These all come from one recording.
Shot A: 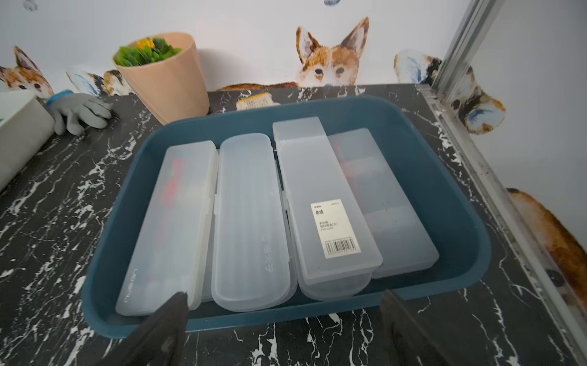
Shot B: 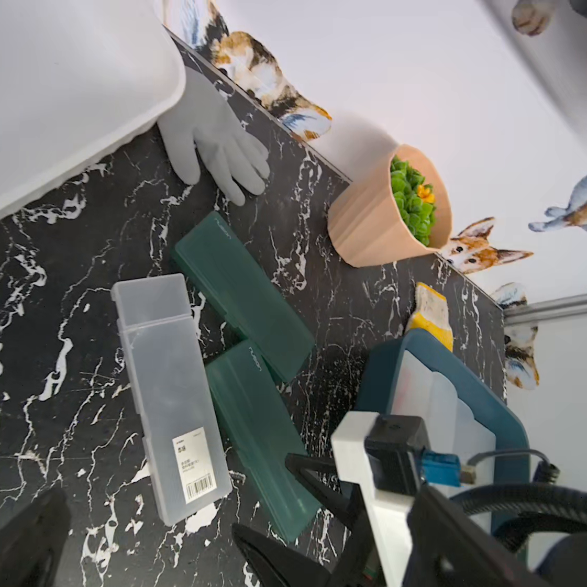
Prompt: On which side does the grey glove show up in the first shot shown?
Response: left

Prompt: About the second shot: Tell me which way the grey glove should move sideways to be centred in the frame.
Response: right

